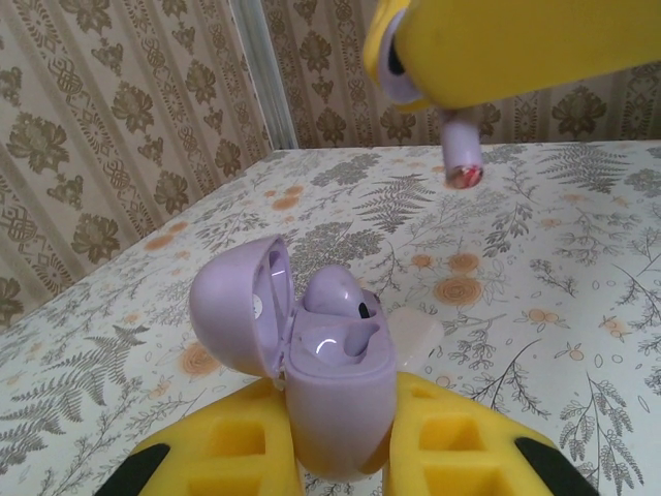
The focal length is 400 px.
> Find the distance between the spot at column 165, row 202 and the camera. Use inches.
25.5 inches from the camera.
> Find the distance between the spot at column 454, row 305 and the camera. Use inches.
12.9 inches from the camera.
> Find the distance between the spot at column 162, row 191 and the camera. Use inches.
25.2 inches from the camera.
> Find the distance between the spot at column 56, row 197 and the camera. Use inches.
20.1 inches from the camera.
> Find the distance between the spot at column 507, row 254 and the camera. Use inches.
14.6 inches from the camera.
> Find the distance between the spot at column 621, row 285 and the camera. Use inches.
12.1 inches from the camera.
